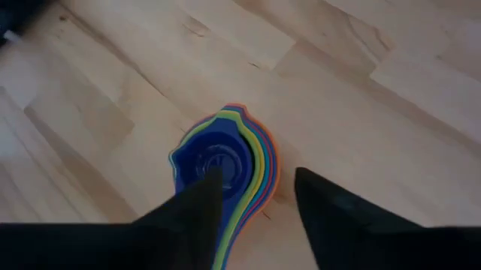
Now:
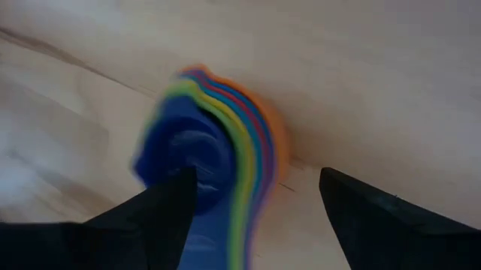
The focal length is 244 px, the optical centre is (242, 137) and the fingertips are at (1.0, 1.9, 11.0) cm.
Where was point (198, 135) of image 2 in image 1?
[229, 150]
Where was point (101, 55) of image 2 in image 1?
[154, 67]
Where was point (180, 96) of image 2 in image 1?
[228, 119]
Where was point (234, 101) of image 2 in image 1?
[262, 137]
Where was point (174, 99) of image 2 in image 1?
[223, 120]
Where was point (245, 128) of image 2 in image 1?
[264, 157]
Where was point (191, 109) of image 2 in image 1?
[234, 131]
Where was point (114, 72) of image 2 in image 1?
[160, 83]
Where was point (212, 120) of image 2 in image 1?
[246, 143]
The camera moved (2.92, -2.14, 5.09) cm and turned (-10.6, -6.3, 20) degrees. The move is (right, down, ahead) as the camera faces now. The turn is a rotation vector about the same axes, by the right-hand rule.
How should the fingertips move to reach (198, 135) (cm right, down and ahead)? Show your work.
Match in image 1: (229, 150)
Lens distortion: small
With the camera's turn undone = (229, 150) rotated by (10.6, 6.3, -20) degrees = (253, 105)
Shift in x = 253 − 198 = 55 px
Pixels from centre = 253 − 242 = 11 px
Depth = (focal length × move right − pixels from centre × move ahead) ÷ shift = (244 × 2.92 − 11 × 5.09) ÷ 55 = (712.48 − 55.99) ÷ 55 = 656.49 ÷ 55 = 11.9 cm
Right of the camera = (x − centre x) × depth ÷ focal length = (198 − 242) × 11.9 ÷ 244 = -2.1 cm
Down from the camera = (y − centre y) × depth ÷ focal length = (135 − 137) × 11.9 ÷ 244 = -0.1 cm
Offset = (right, down, depth) − fingertips = (-2.1, -0.1, 11.9) − (1.0, 1.9, 11.0) = (-3.1, -2.0, 0.9) cm
Between the fingers? no
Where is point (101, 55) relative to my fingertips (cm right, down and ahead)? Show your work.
Match in image 1: (154, 67)
Lens distortion: small
With the camera's turn undone = (154, 67) rotated by (10.6, 6.3, -20) degrees = (152, 51)
Shift in x = 152 − 101 = 51 px
Pixels from centre = 152 − 242 = -90 px
Depth = (focal length × move right − pixels from centre × move ahead) ÷ shift = (244 × 2.92 − (-90) × 5.09) ÷ 51 = (712.48 − (-458.1)) ÷ 51 = 1170.58 ÷ 51 = 23.0 cm
Right of the camera ≈ -13.5 cm
Down from the camera ≈ -7.8 cm
Offset = (right, down, depth) − fingertips = (-13.5, -7.8, 23.0) − (1.0, 1.9, 11.0) = (-14.5, -9.7, 12.0) cm
Between the fingers? no
